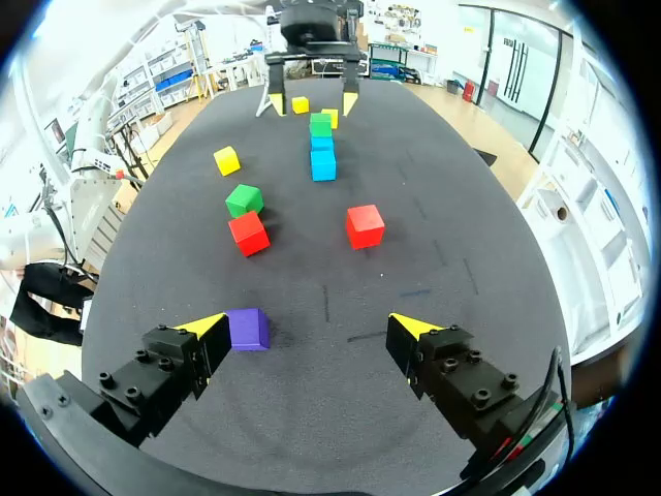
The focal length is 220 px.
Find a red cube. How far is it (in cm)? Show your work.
Position in the image: (366, 227)
Endpoints: (361, 206), (369, 246)
Size in the image = √((369 - 361)² + (246 - 206)²) = 41 px
Physical size ≈ 4.0 cm
Depth = focal length × physical size / size in the image = 220 × 4.0 / 41 = 21.5 cm
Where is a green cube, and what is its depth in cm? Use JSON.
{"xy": [244, 200], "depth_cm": 22.8}
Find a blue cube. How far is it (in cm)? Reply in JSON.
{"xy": [322, 160], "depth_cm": 26.5}
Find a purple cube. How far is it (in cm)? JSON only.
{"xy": [249, 322], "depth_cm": 15.1}
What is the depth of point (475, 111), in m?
2.466
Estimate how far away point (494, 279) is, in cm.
18.8
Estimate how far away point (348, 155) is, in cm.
31.8
